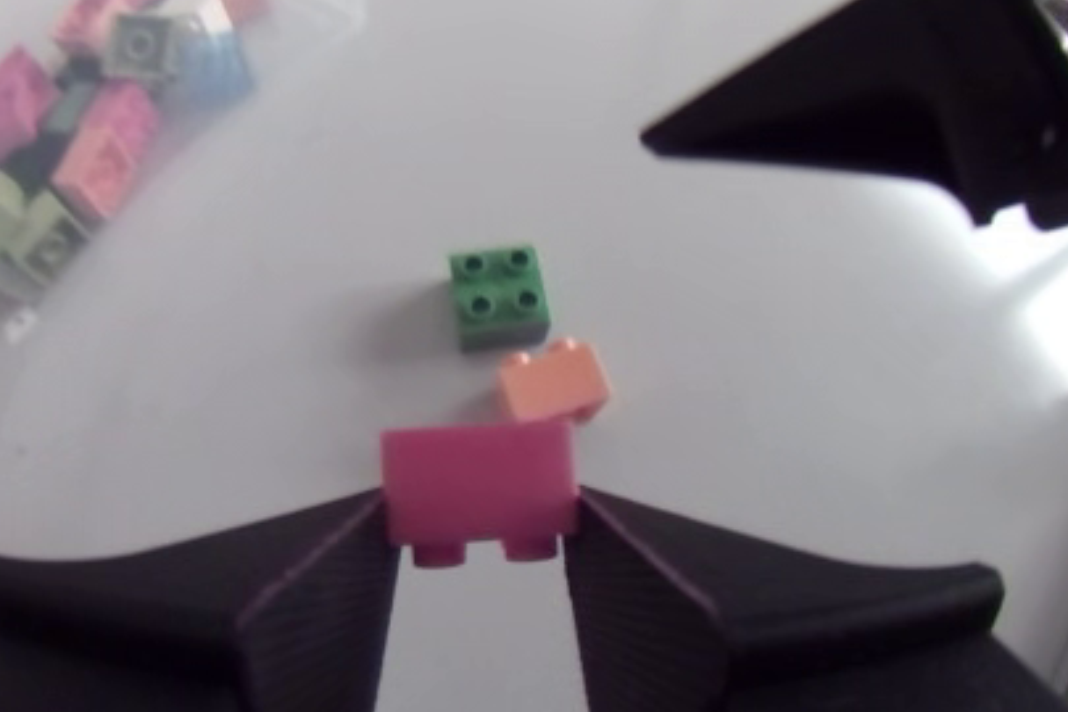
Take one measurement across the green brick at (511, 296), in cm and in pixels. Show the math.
Real size ≈ 3.2 cm
Edges: (454, 305), (545, 292)
Size in the image = √((545 − 454)² + (305 − 292)²) = 92 px
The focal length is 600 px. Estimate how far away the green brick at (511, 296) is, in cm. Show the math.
Depth = focal length × real size / size in the image = 600 × 3.2 / 92 = 20.9 cm
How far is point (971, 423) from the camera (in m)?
0.211
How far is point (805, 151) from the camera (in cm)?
10.8
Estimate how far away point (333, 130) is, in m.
0.257
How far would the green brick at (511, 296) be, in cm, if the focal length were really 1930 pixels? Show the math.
Depth = focal length × real size / size in the image = 1930 × 3.2 / 92 = 67.1 cm
